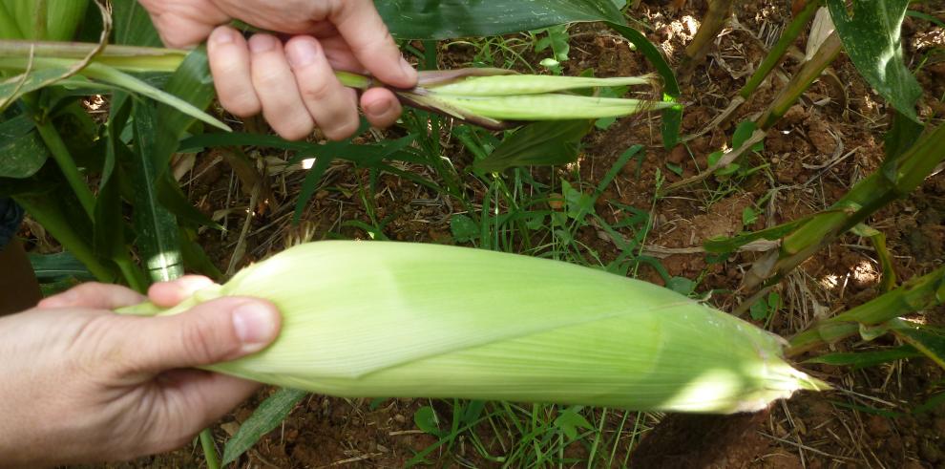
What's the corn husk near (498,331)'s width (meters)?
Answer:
0.056 m.
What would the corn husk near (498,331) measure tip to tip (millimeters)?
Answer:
270 mm.
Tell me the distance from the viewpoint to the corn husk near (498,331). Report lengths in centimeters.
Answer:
30.3 cm.
